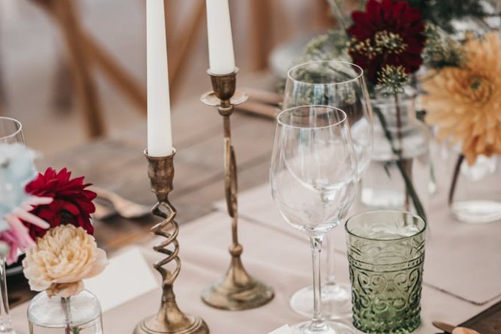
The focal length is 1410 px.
Input: Find the depth of the floral arrangement @ column 64, row 250. Answer in cm. Format: JSON
Output: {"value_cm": 99.8}
Input: Distance from the wine glass @ column 360, row 123 to the floral arrangement @ column 64, row 250? Answer in cm. Format: JSON
Output: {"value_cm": 31.1}
Input: Measure the straight-line distance from the tall white candle @ column 156, row 54 to the green pressed glass tumbler @ column 386, row 270. Answer in cm. Format: JSON
Output: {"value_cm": 25.1}
Input: So how far away from us is pixel column 126, row 311 in this picture? Answer in cm. Format: JSON
Output: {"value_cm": 121.2}
Input: How much further from the camera does pixel column 489, row 200 appear to be than the wine glass @ column 360, row 123? Answer in cm. Format: JSON
Output: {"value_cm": 20.6}
Input: At what distance from the camera does the tall white candle @ column 156, row 54 appear? Answer in cm. Format: JSON
Output: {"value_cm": 105.8}
Input: what depth is the green pressed glass tumbler @ column 386, row 270 at
Answer in cm. Format: JSON
Output: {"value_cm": 111.6}
